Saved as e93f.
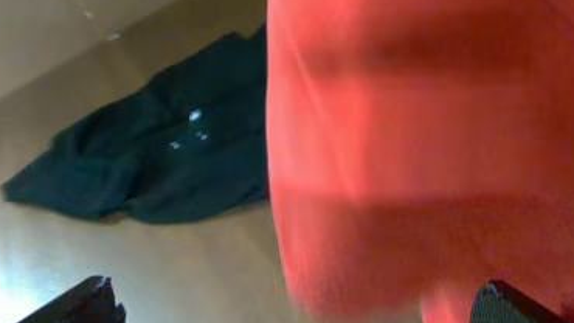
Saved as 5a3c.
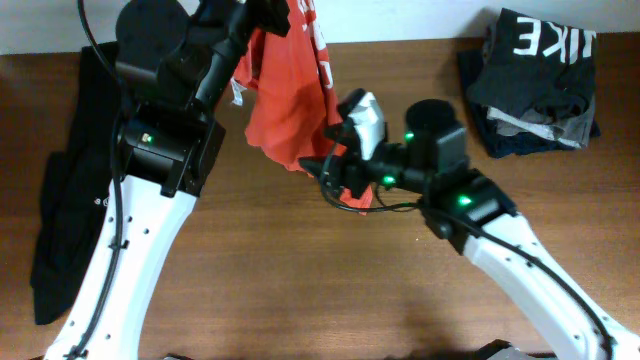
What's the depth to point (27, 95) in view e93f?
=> 785mm
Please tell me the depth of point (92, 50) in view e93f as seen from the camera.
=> 822mm
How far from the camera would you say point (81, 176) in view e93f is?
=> 593mm
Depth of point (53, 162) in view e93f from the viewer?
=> 630mm
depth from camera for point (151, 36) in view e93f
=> 799mm
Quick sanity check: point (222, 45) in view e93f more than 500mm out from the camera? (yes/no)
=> yes
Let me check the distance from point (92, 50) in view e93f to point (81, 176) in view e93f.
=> 315mm
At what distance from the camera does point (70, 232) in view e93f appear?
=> 564mm
